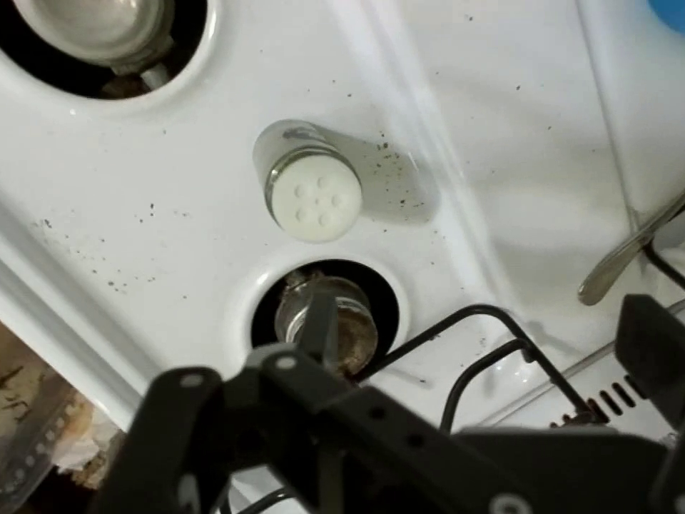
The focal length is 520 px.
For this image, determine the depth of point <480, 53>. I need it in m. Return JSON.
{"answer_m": 0.279}

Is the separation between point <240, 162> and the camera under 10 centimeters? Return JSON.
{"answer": false}

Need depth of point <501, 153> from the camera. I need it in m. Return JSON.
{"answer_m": 0.307}

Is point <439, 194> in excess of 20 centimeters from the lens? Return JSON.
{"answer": true}

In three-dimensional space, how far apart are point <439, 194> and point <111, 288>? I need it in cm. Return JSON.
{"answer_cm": 20.3}

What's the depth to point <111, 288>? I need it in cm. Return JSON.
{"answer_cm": 31.3}

